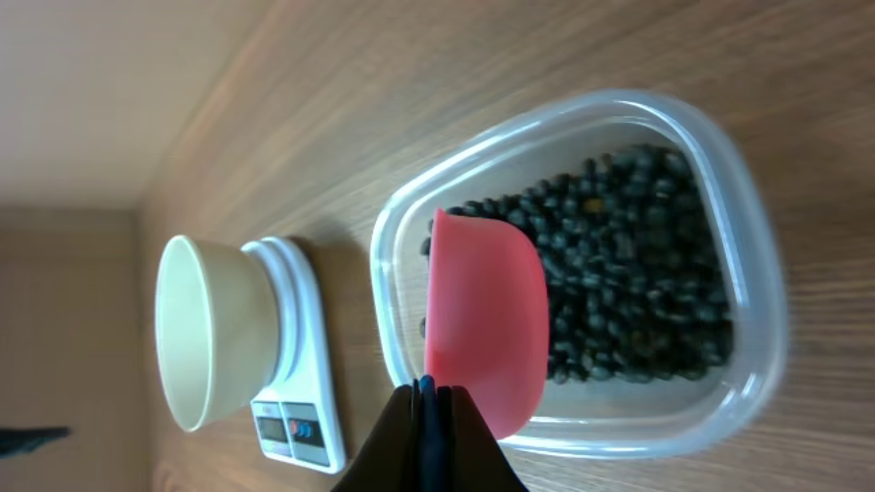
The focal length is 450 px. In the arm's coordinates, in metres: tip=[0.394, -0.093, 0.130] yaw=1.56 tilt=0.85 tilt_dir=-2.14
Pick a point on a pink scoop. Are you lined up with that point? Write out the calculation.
Pink scoop: pixel (487, 316)
Going straight down, the gripper lands at: (522, 372)
Gap right in the picture ≈ -0.009 m
Gap up in the picture ≈ 0.015 m
Picture right, in the arm's axes = (cos(yaw), sin(yaw)) = (cos(1.56), sin(1.56)) = (0.011, 1.000)
Picture up, in the arm's axes = (-sin(yaw), cos(yaw)) = (-1.000, 0.011)
Move = gap right × picture right + gap up × picture up = -0.009 × (0.011, 1.000) + 0.015 × (-1.000, 0.011) = (-0.015, -0.009) m
Goal = tip + move = (0.394, -0.093) + (-0.015, -0.009) = (0.379, -0.102) m
Length of the move = √((-0.015)² + (-0.009)²) = 0.017 m
Lined up (within 0.02 m)? 0.017 < 0.02, so yes
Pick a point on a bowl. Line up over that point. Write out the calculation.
Bowl: pixel (609, 418)
Going straight down, the gripper lands at: (522, 372)
Gap right in the picture ≈ -0.021 m (measured parallel to the ground, though from here the point appears right of the landing spot)
Gap up in the picture ≈ -0.050 m
Picture right, in the arm's axes = (cos(yaw), sin(yaw)) = (cos(1.56), sin(1.56)) = (0.011, 1.000)
Picture up, in the arm's axes = (-sin(yaw), cos(yaw)) = (-1.000, 0.011)
Move = gap right × picture right + gap up × picture up = -0.021 × (0.011, 1.000) + (-0.050) × (-1.000, 0.011) = (0.050, -0.022) m
Goal = tip + move = (0.394, -0.093) + (0.050, -0.022) = (0.444, -0.115) m
Length of the move = √(0.050² + (-0.022)²) = 0.055 m
Lined up already (within 0.02 m)? 0.055 ≥ 0.02, so no
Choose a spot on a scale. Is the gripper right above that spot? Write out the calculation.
Scale: pixel (293, 405)
Going straight down, the gripper lands at: (522, 372)
Gap right in the picture ≈ -0.309 m
Gap up in the picture ≈ -0.118 m
Picture right, in the arm's axes = (cos(yaw), sin(yaw)) = (cos(1.56), sin(1.56)) = (0.011, 1.000)
Picture up, in the arm's axes = (-sin(yaw), cos(yaw)) = (-1.000, 0.011)
Move = gap right × picture right + gap up × picture up = -0.309 × (0.011, 1.000) + (-0.118) × (-1.000, 0.011) = (0.115, -0.310) m
Goal = tip + move = (0.394, -0.093) + (0.115, -0.310) = (0.509, -0.403) m
Length of the move = √(0.115² + (-0.310)²) = 0.331 m
Lined up (within 0.02 m)? 0.331 ≥ 0.02, so no
